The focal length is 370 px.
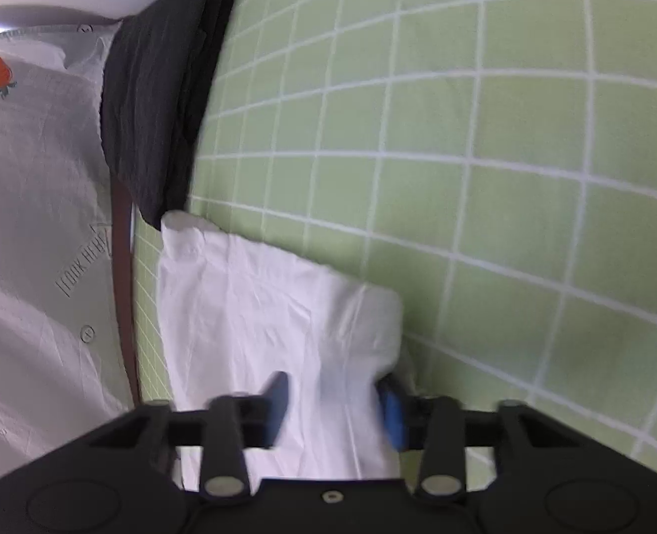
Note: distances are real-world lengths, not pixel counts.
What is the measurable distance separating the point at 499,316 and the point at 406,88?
0.103 meters

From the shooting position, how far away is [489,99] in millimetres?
121

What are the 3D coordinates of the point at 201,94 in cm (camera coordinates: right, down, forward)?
(-11.8, -16.1, 30.8)

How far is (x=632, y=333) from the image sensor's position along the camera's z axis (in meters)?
0.086

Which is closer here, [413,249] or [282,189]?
[413,249]

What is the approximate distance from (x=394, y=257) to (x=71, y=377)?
61.0cm

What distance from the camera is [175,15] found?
0.910ft

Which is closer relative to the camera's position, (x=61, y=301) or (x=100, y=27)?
(x=100, y=27)

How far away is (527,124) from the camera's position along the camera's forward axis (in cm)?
11.1

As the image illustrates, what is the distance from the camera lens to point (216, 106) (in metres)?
0.297

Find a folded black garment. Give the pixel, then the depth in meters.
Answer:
(164, 92), 0.297 meters

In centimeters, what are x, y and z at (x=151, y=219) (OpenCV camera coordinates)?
(-17.4, -4.8, 33.5)

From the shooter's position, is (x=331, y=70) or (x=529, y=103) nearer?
(x=529, y=103)

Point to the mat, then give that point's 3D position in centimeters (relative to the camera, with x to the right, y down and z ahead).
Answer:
[503, 152], at (6.2, -4.2, 11.9)

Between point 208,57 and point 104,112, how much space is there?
0.749 feet

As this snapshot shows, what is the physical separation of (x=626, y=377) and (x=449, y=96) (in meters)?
0.122

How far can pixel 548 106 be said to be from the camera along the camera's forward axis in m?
0.104

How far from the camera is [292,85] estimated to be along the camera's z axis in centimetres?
21.2

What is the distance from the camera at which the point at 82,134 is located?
1.426ft
